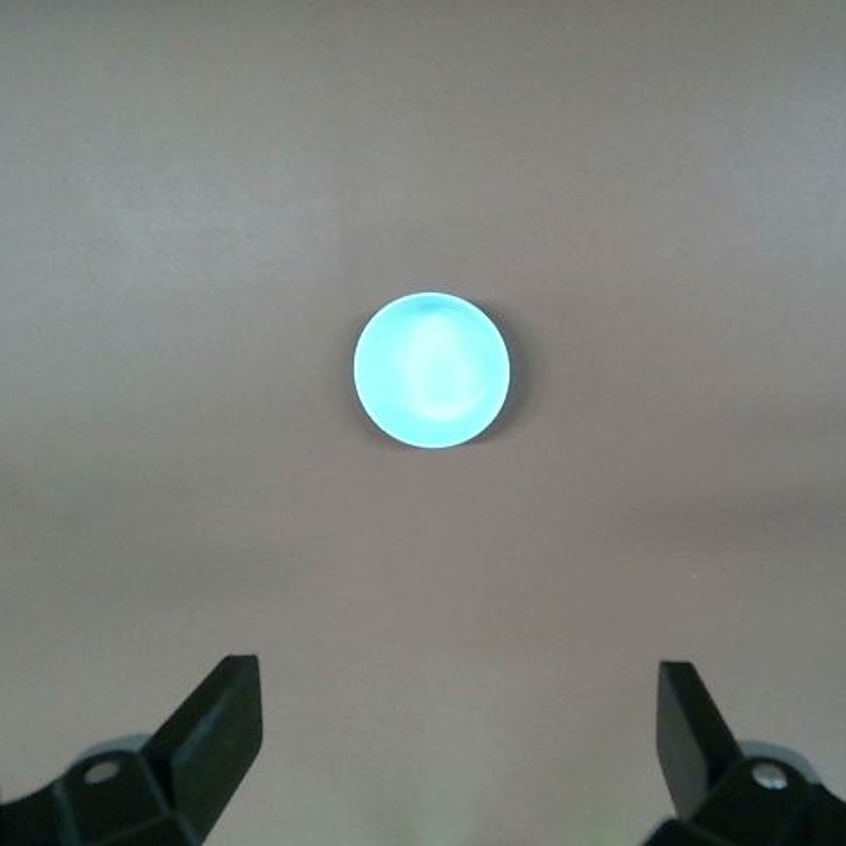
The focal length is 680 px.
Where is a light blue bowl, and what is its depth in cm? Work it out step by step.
Pixel: (432, 360)
Endpoints: (355, 370), (508, 370)
Size in pixels = 508 - 355 = 153 px
True size ≈ 12.2 cm
Distance from the camera = focal length × true size / size in pixels = 680 × 12.2 / 153 = 54.2 cm
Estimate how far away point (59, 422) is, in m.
0.578
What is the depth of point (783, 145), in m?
0.525
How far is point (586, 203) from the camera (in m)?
0.536
